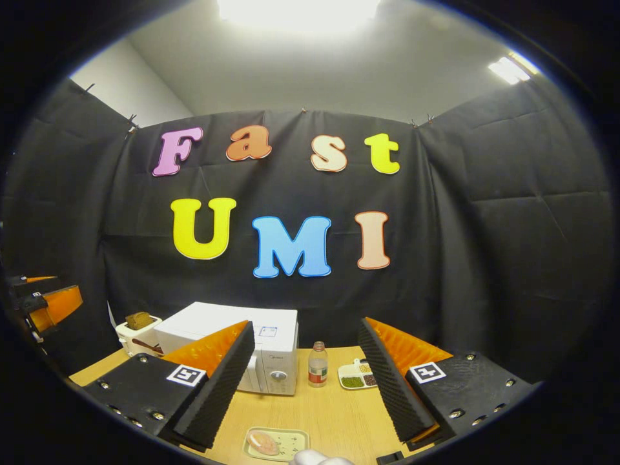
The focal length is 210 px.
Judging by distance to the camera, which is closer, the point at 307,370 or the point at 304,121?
the point at 307,370

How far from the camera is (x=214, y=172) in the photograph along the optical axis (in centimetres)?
92.1

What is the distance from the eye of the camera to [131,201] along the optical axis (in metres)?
0.761

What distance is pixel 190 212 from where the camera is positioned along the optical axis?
2.860ft

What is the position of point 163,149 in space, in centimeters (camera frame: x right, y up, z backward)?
(-80.4, 53.0, -84.9)

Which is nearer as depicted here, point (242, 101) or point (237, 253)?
point (237, 253)

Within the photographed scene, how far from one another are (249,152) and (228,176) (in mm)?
182

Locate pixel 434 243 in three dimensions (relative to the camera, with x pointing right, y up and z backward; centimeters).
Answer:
(64.0, -6.2, -92.4)

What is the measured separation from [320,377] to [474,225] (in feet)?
2.895

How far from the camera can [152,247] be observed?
791 mm

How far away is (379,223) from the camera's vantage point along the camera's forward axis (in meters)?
0.969

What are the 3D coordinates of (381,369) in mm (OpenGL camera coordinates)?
(42, -90, -90)

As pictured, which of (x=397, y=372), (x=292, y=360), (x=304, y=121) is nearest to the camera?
(x=397, y=372)

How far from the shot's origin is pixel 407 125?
3.604 feet

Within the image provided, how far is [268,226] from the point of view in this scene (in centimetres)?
92.0

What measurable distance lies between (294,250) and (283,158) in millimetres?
520

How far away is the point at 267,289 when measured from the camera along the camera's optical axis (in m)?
0.883

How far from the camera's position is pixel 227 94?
162.2 cm

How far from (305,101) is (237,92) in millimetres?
734

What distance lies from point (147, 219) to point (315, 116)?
1116mm

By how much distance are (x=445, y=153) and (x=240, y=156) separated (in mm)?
1074

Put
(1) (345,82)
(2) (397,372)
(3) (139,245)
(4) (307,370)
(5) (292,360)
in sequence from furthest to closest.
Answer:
(1) (345,82) → (3) (139,245) → (4) (307,370) → (5) (292,360) → (2) (397,372)

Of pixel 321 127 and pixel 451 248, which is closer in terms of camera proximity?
pixel 451 248
